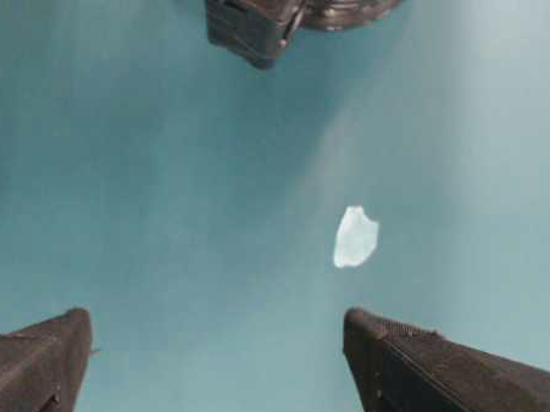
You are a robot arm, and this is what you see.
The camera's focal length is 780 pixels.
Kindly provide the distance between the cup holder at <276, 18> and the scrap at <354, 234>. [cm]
roughly 8.0cm
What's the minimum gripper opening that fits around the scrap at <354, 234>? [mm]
Around 12mm across.
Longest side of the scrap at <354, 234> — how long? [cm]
Roughly 1.9cm.
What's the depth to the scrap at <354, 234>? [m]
0.234m, roughly.
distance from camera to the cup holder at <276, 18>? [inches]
Depth: 6.8in.
